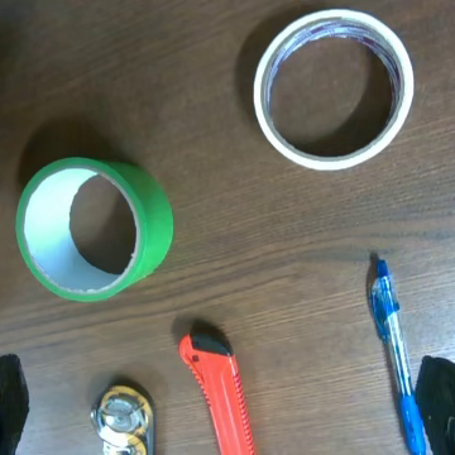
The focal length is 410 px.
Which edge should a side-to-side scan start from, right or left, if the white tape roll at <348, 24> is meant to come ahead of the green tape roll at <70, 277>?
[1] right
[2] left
1
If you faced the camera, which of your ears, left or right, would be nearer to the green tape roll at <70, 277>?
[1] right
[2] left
1
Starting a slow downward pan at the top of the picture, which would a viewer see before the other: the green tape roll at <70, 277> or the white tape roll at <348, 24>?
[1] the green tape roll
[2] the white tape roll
2
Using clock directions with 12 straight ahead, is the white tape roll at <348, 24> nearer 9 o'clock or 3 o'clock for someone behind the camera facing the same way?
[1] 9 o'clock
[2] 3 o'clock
2
